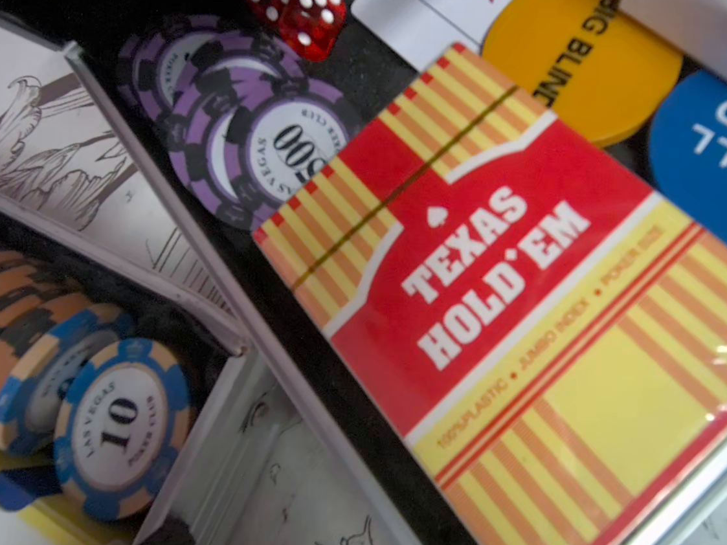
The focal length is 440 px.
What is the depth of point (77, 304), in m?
0.109
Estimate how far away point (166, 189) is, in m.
0.099
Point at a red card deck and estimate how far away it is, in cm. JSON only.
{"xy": [535, 336], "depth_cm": 7.4}
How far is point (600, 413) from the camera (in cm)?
6.8
